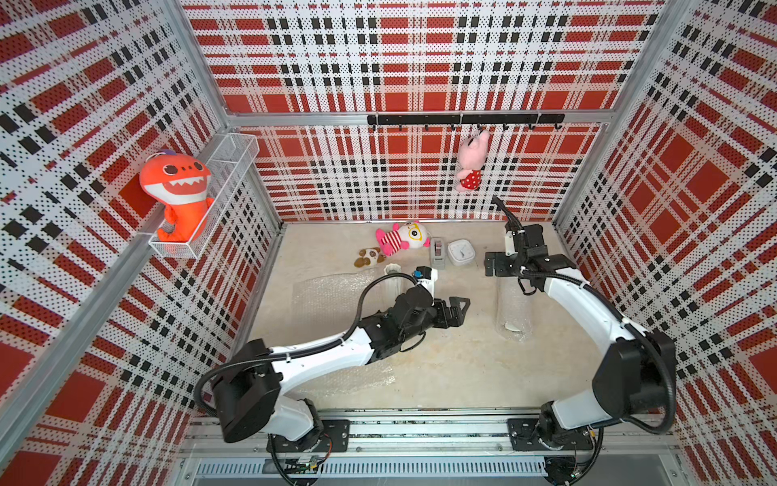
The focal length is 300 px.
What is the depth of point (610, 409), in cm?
46.3
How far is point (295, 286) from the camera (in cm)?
104.0
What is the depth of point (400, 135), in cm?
98.9
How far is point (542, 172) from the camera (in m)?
1.10
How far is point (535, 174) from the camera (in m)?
1.11
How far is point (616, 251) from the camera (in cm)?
94.0
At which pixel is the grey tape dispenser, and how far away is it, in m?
(439, 245), 1.090 m
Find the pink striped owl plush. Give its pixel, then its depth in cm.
(412, 235), 109.0 cm
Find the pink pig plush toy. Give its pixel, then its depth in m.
(473, 152), 0.926 m
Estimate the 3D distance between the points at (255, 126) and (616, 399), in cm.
112.6
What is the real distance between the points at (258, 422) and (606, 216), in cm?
110.5
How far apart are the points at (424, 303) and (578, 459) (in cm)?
56.5
